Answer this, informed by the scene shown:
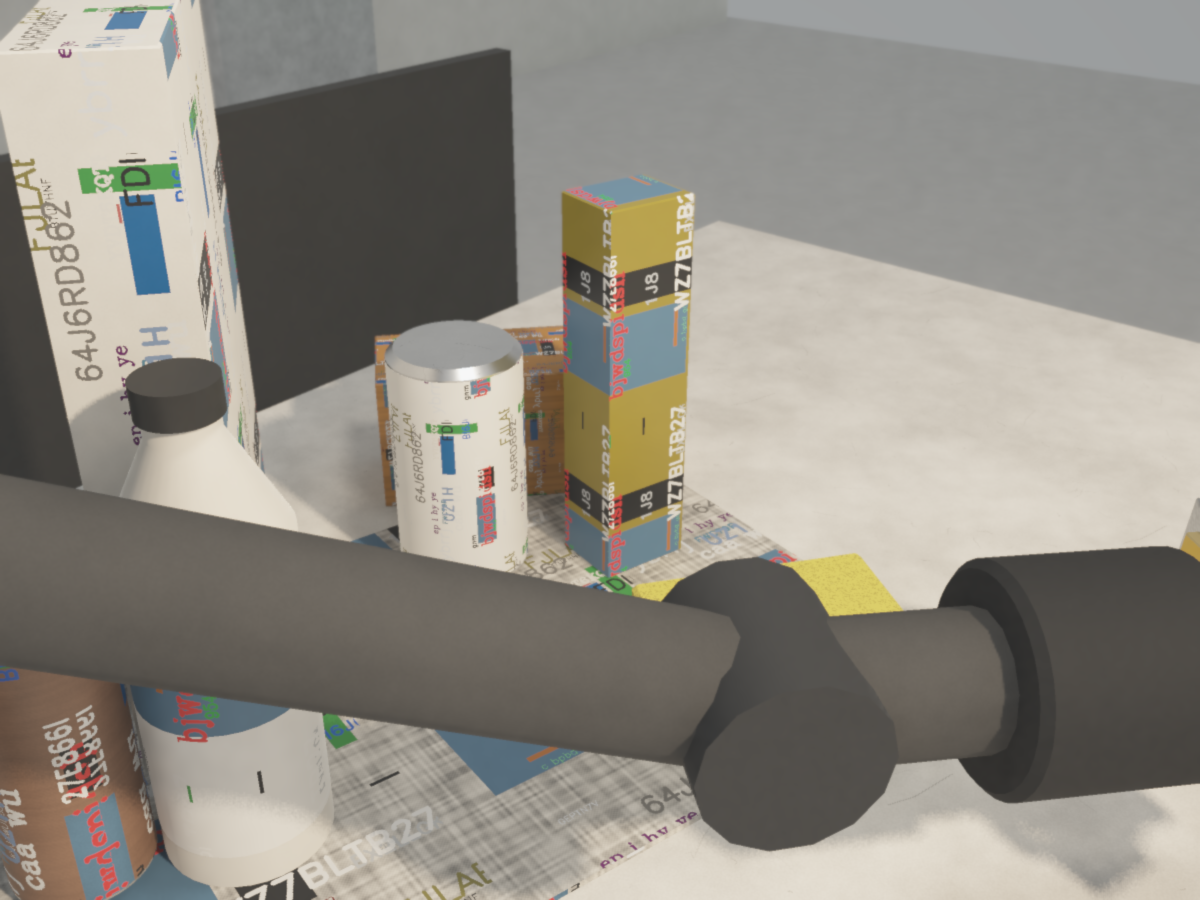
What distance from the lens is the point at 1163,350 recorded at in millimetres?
916

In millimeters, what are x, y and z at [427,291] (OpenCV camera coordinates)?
(-174, -160, 1289)

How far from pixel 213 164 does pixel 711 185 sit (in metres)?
2.892

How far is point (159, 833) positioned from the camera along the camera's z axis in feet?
1.638

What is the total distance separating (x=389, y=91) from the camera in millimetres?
1171

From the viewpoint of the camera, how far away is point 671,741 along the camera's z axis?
0.350 metres

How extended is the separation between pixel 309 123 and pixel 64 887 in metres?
0.795

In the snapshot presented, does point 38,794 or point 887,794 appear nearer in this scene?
point 38,794

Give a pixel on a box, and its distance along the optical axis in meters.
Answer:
(625, 368), 0.604 meters

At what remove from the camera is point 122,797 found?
0.456 m

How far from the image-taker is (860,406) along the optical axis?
2.742ft

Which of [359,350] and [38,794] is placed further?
[359,350]

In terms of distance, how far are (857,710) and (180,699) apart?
230mm

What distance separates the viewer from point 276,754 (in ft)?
1.497

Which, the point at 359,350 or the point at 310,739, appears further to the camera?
the point at 359,350

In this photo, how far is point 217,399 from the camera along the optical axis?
1.347 ft

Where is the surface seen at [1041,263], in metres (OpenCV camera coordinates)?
(0.983, -0.415, 2.846)

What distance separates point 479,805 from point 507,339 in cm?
22.3
